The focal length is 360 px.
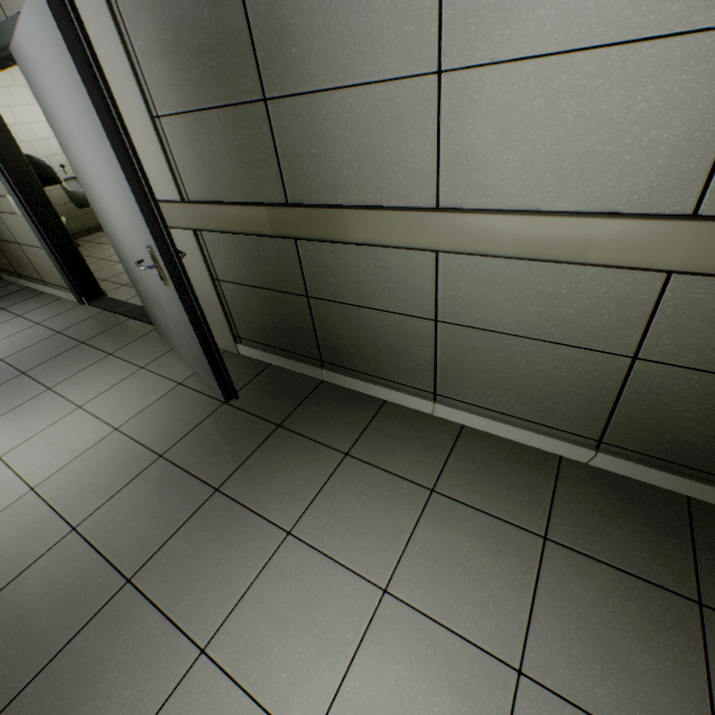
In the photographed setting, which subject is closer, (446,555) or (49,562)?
(446,555)

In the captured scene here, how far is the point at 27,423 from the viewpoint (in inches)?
99.0

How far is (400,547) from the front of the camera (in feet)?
5.06

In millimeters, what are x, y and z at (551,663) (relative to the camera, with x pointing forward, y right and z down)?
(1188, 644, 1016)

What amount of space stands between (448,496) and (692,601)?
899mm

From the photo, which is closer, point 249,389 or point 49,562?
point 49,562

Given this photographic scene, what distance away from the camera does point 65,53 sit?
1.39 meters

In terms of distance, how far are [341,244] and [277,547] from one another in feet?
4.84

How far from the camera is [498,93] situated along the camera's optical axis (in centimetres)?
117

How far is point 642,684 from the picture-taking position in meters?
1.12

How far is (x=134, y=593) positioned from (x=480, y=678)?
1.39 m

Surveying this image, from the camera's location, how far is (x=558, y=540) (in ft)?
4.91

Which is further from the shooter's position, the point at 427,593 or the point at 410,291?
the point at 410,291

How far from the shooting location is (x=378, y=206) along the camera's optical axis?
157 cm

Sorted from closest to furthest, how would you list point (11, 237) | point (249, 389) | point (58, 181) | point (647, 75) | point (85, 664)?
1. point (647, 75)
2. point (85, 664)
3. point (249, 389)
4. point (58, 181)
5. point (11, 237)

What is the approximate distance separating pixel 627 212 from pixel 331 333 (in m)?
1.54

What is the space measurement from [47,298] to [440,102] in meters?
5.25

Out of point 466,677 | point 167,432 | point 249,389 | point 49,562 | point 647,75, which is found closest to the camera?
point 647,75

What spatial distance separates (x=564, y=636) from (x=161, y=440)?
2226 millimetres

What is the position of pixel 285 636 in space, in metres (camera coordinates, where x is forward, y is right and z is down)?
(1.33, -0.27, 1.04)

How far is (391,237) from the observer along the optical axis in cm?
161

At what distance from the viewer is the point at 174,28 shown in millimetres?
1637

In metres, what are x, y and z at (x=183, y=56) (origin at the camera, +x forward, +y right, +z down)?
(1.69, -0.82, -1.43)
